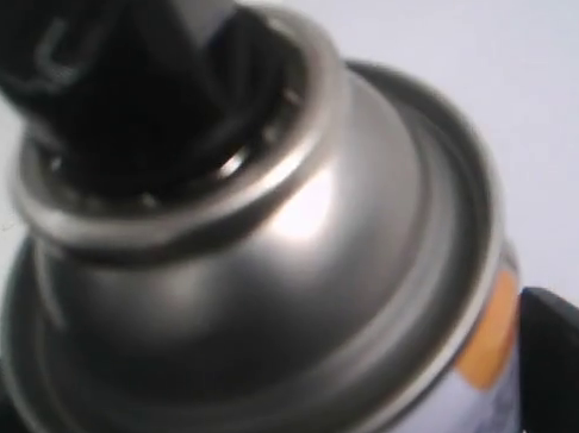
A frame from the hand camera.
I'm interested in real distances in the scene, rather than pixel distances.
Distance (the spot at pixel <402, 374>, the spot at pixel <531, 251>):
17 centimeters
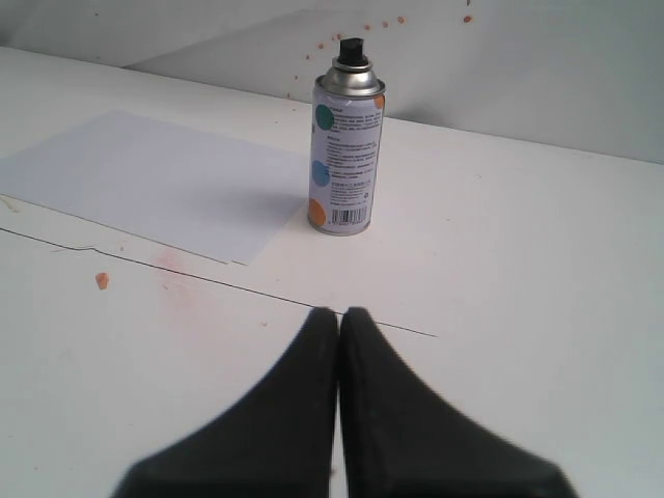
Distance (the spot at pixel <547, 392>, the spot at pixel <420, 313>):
10 centimeters
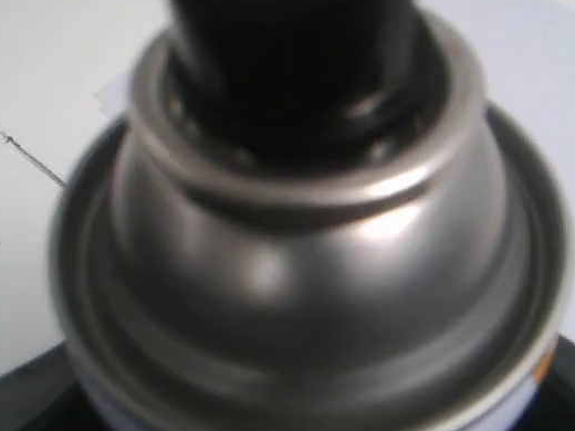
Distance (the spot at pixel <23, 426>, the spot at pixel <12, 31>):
36 centimeters
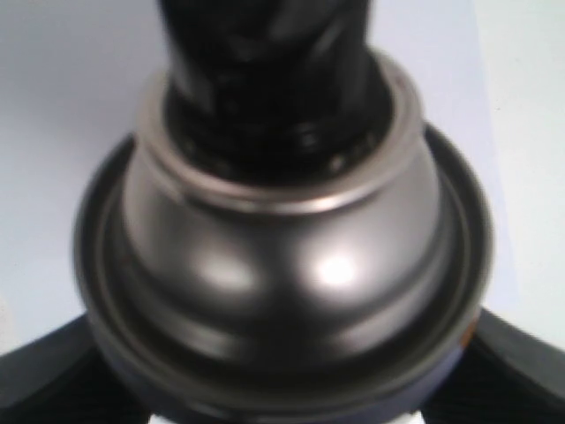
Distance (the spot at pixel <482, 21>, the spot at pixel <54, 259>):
20 centimeters
